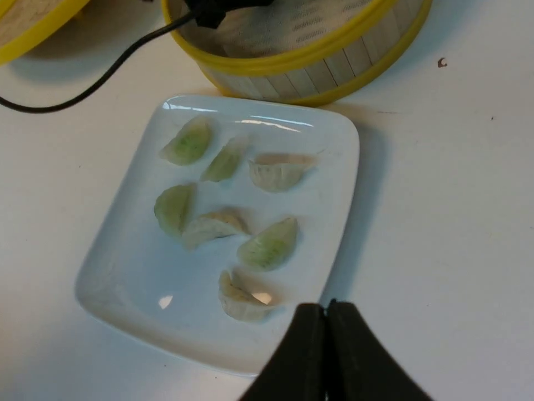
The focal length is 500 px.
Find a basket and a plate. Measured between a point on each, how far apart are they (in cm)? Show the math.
Basket: pixel (298, 59), depth: about 42.2 cm
Plate: pixel (148, 282), depth: about 46.4 cm
Offset in the image plane: about 23.7 cm
Depth offset = 46.4 - 42.2 = 4.2 cm
Straight-line distance = sqrt(offset in the image plane^2 + depth offset^2) = sqrt(23.7^2 + 4.2^2) = 24.1 cm
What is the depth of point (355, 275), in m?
0.40
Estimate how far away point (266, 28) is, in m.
0.49
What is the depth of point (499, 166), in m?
0.39
